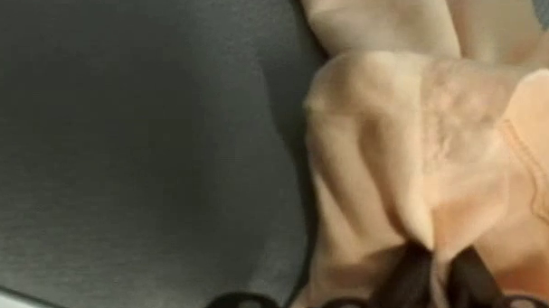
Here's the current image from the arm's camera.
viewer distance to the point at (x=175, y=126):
16.7 cm
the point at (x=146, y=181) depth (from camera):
15.9 cm
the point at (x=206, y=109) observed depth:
17.3 cm
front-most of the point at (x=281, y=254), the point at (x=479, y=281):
the point at (x=479, y=281)
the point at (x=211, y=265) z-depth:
16.1 cm
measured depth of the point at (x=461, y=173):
15.4 cm
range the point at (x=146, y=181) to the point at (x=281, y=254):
3.9 cm
